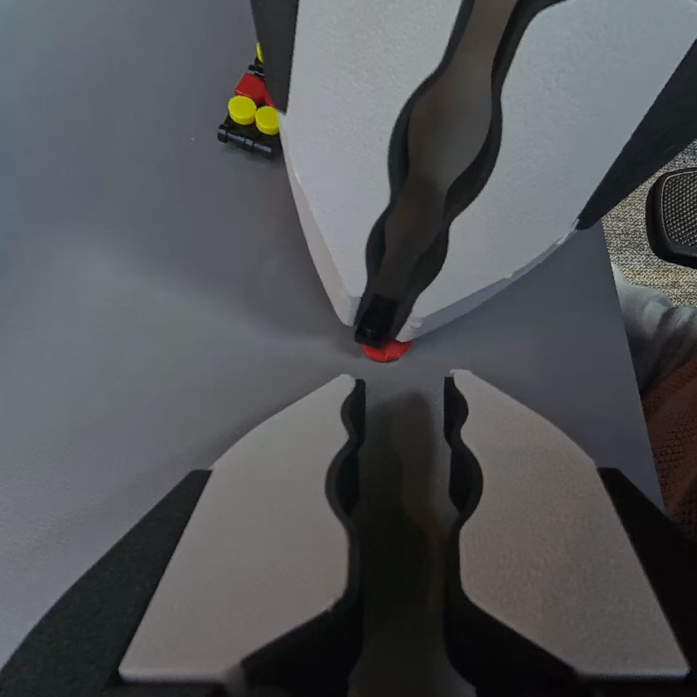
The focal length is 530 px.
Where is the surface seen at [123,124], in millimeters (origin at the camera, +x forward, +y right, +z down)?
(176, -64, -63)

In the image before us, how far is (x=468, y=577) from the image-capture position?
6.9 centimetres

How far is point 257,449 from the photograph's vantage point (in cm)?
9.8

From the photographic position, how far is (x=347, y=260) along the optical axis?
12.7cm

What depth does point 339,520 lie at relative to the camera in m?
0.081

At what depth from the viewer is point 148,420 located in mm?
144

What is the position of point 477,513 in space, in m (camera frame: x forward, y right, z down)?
(0.080, 0.021, 0.027)

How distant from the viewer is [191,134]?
17.8 cm

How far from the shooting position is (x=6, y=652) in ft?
0.396

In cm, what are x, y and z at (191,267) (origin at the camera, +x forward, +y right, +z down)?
(16.2, -4.3, -2.1)

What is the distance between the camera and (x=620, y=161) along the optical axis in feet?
0.332

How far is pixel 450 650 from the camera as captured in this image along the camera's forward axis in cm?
7.1
